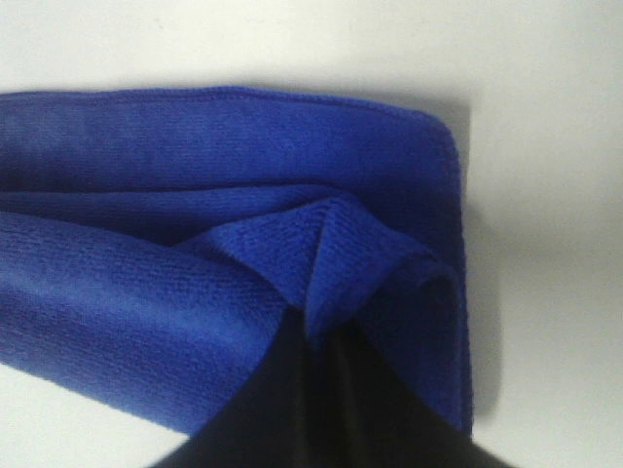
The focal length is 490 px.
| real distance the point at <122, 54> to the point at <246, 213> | 0.085m. |
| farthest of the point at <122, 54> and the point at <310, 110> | The point at <122, 54>. |
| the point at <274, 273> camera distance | 0.126m. |
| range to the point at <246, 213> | 0.146m. |
